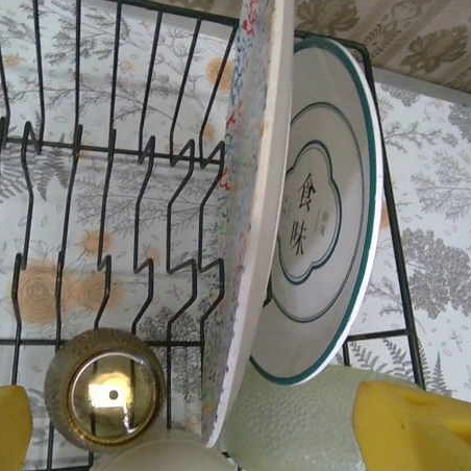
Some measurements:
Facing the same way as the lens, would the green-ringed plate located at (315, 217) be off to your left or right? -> Right.
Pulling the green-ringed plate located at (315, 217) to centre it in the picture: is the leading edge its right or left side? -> Left.
